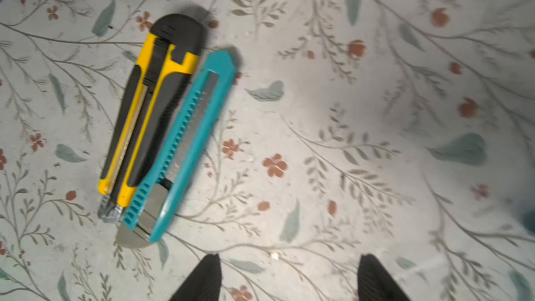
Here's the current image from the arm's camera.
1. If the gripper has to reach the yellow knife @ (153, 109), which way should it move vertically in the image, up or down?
Up.
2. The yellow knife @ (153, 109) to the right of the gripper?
No.
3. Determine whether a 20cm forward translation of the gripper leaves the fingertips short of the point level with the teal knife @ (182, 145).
No.
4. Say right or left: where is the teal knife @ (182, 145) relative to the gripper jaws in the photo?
Left.
